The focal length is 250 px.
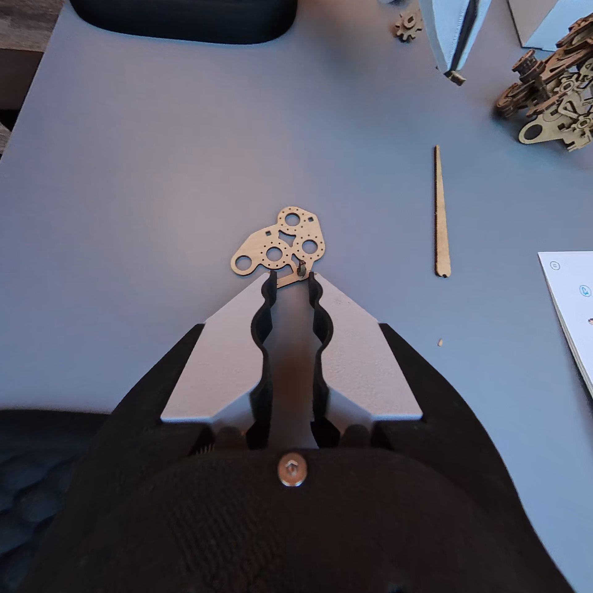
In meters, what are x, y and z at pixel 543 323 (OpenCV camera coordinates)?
(0.157, 0.017, 0.158)

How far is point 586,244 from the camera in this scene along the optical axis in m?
0.175

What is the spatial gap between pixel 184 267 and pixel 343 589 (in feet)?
0.503

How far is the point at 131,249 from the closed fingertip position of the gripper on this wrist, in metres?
0.103

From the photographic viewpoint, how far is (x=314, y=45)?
210 millimetres

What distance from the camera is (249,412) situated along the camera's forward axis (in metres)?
0.070

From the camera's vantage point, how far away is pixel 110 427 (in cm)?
6.2

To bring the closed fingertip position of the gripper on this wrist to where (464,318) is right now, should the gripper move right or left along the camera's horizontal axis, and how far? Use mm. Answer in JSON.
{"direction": "right", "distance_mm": 107}

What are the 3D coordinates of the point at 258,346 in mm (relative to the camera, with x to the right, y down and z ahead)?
(-13, 17, 85)

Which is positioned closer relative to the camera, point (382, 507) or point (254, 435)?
point (382, 507)

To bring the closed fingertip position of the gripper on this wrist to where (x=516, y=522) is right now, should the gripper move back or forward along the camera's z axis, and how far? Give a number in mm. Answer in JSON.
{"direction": "back", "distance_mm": 107}

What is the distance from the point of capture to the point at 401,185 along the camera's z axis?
0.587 ft

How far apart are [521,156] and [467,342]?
15.7 centimetres

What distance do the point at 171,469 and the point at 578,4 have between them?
390 mm

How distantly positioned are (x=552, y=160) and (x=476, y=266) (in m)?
0.118

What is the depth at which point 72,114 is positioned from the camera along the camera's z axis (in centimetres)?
17.8

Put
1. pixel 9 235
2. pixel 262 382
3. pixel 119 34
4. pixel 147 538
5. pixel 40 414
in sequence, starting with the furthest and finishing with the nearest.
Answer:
1. pixel 119 34
2. pixel 9 235
3. pixel 40 414
4. pixel 262 382
5. pixel 147 538

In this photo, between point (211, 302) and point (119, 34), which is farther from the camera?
point (119, 34)

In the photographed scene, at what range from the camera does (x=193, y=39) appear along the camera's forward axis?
0.202 metres

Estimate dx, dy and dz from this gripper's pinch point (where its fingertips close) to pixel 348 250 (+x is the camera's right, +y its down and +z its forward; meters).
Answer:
(0.036, -0.017, 0.011)

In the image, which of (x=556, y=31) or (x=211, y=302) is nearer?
(x=211, y=302)

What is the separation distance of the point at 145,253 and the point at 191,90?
0.446 feet

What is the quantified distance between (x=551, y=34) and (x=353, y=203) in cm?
24.3

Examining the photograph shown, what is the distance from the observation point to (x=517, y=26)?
8.97 inches

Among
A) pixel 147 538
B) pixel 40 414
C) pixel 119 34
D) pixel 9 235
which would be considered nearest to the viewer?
pixel 147 538

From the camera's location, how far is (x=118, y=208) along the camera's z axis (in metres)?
0.162

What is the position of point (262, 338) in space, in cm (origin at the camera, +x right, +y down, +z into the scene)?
(-1.5, 1.8, 10.7)
